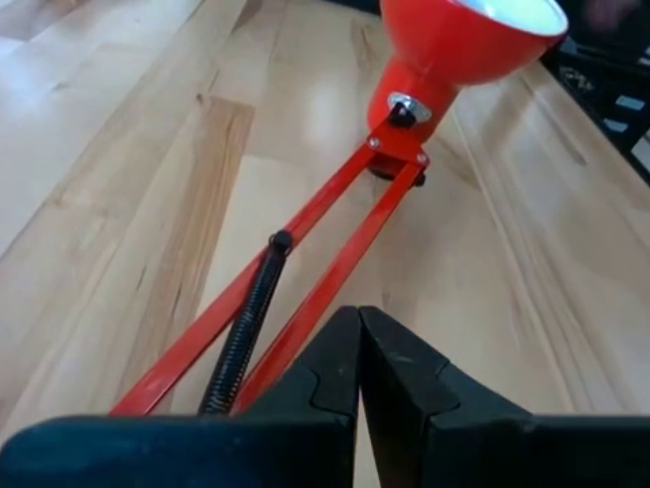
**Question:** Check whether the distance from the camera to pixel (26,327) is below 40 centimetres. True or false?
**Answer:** True

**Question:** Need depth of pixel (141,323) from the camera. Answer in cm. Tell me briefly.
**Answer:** The range from the camera to pixel (141,323) is 19.5 centimetres.

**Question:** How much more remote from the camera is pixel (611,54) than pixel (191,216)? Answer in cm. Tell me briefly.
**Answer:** Taking pixel (191,216) as the reference, pixel (611,54) is farther away by 47.3 centimetres.

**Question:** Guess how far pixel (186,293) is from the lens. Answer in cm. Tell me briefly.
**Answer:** The range from the camera to pixel (186,293) is 21.2 centimetres.

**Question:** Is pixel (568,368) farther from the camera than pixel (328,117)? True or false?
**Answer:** False

